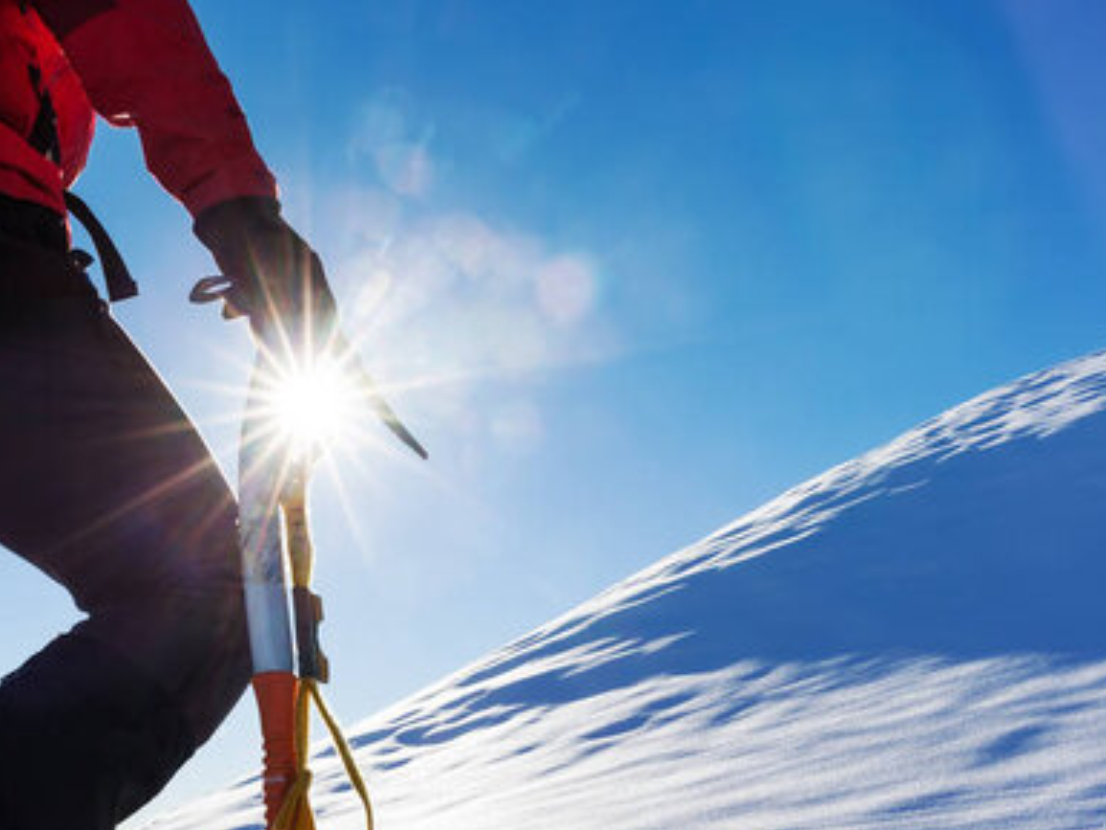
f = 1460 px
Could you estimate how far the point at (280, 426) is from the camera? Tell me briefly.
Roughly 128 cm from the viewpoint.

Could you estimate how far the black glove @ (271, 277) is from the camera? Tell me briefly.
Roughly 130 cm from the viewpoint.

Could you estimate how far the ice axe @ (288, 616) is from the camera? Tell me briefly.
Roughly 119 cm from the viewpoint.

Could you estimate how far the point at (64, 478) is from the camera? Tell me briefly.
Roughly 119 cm from the viewpoint.

Could you estimate how far the point at (61, 501) is from the camera? Tell me briefly.
Roughly 119 cm from the viewpoint.

Could you estimate how far the point at (271, 268) is from the camera? Tell me briefly.
Roughly 131 cm from the viewpoint.

